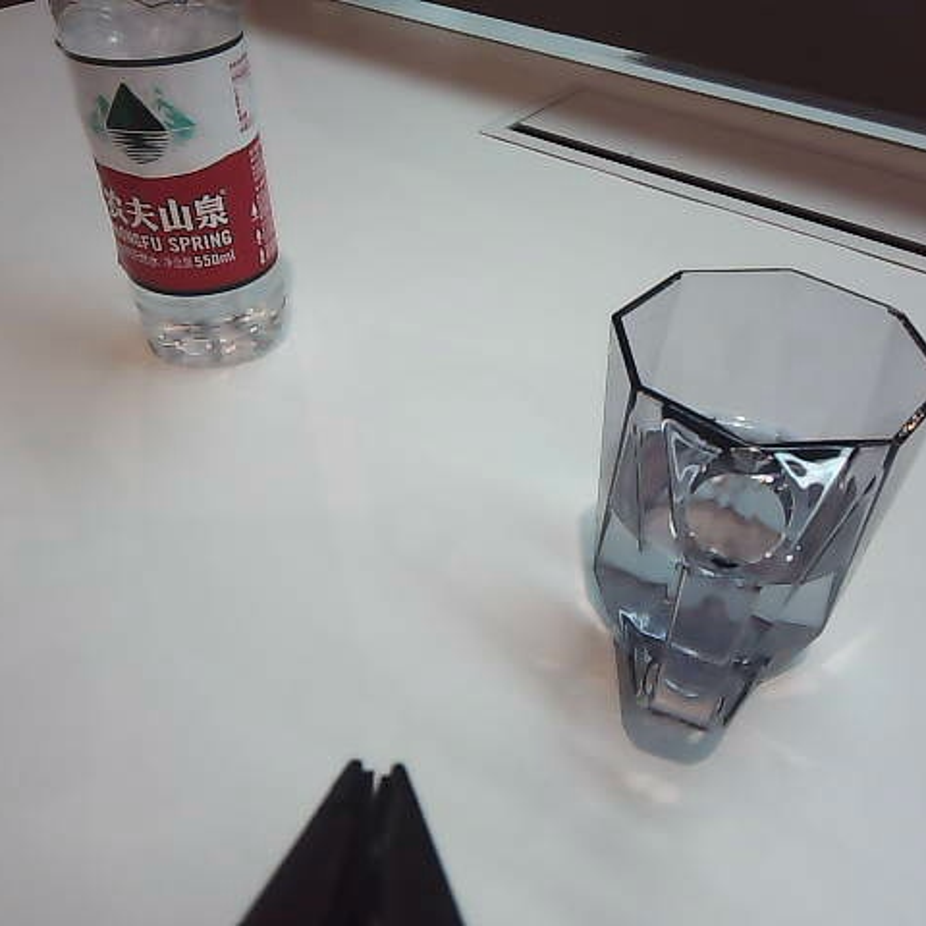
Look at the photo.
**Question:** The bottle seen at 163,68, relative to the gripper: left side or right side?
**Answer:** left

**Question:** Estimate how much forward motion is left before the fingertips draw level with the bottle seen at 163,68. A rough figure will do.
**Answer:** about 26 centimeters

